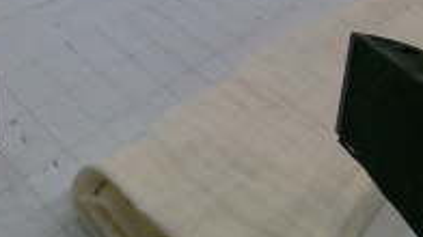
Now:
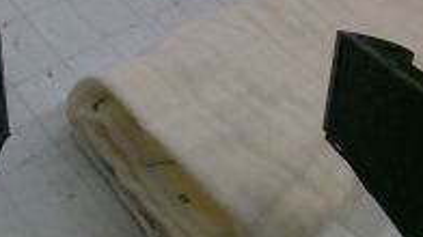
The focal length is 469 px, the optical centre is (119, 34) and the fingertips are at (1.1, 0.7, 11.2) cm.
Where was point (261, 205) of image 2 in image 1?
out of view
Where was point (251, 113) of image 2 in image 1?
[234, 185]
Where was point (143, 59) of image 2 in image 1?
[135, 144]
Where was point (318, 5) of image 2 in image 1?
[291, 77]
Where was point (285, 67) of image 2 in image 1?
[264, 139]
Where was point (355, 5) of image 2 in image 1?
[326, 74]
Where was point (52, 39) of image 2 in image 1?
[56, 131]
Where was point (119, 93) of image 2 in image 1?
[115, 179]
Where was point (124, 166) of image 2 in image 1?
out of view
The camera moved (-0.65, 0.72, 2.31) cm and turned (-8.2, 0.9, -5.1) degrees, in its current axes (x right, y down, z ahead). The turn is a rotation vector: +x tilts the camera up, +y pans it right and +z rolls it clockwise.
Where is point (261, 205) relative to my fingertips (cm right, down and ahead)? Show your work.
Same point in image 1: out of view, so can't triangulate
Estimated depth ≈ 11.2 cm
Right of the camera = (x − centre x) × depth ÷ focal length = (261 − 119) × 11.2 ÷ 469 = 3.4 cm
Down from the camera = (y − centre y) × depth ÷ focal length = (205 − 34) × 11.2 ÷ 469 = 4.1 cm
From the fingertips = (right, down, depth) − fingertips = (3.4, 4.1, 11.2) − (1.1, 0.7, 11.2) = (2.3, 3.4, 0.0) cm
Between the fingers? no
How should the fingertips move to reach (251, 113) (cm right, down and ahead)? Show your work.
Same point in image 1: (234, 185)
Lens distortion: small
Without the rotation = (234, 185) rotated by (8.2, -0.9, 5.1) degrees = (212, 122)
Shift in x = 212 − 251 = -39 px
Pixels from centre = 212 − 119 = 93 px
Depth = (focal length × move right − pixels from centre × move ahead) ÷ shift = (469 × (-0.65) − 93 × 2.31) ÷ (-39) = (-304.85 − 214.83) ÷ (-39) = -519.68 ÷ (-39) = 13.3 cm
Right of the camera = (x − centre x) × depth ÷ focal length = (251 − 119) × 13.3 ÷ 469 = 3.7 cm
Down from the camera = (y − centre y) × depth ÷ focal length = (113 − 34) × 13.3 ÷ 469 = 2.2 cm
From the fingertips = (right, down, depth) − fingertips = (3.7, 2.2, 13.3) − (1.1, 0.7, 11.2) = (2.6, 1.5, 2.1) cm
Between the fingers? no
